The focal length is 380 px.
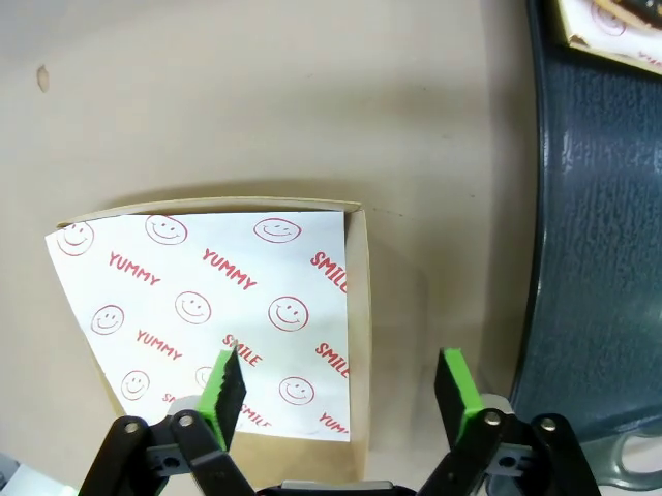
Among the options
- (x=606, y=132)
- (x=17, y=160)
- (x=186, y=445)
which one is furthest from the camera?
(x=17, y=160)

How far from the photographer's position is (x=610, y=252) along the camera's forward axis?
133 mm

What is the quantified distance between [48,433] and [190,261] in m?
0.260

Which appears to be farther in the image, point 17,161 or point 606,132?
point 17,161

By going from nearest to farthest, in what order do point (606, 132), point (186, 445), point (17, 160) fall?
point (186, 445) → point (606, 132) → point (17, 160)

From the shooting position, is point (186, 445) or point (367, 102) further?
point (367, 102)

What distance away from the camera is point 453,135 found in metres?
0.132

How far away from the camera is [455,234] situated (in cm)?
14.4

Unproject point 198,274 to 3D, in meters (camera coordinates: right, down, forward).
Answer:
(-0.057, 0.007, 0.147)

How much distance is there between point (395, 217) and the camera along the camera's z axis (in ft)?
0.473

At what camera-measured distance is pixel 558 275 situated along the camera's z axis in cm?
13.8

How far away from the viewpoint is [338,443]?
0.586 ft

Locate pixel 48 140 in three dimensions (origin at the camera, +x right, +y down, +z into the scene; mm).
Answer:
(-147, -59, 145)

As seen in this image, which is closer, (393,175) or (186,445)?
(186,445)

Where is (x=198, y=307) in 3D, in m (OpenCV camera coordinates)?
(-0.060, 0.022, 0.156)

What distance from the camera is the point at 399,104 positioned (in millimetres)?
130

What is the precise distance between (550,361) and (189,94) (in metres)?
0.198

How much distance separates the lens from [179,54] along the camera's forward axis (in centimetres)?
13.0

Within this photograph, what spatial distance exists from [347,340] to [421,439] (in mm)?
76

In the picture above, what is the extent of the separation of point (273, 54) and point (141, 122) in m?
0.065

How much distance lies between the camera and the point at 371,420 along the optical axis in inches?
6.94

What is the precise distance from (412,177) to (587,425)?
0.170 metres

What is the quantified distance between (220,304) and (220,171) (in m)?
0.056
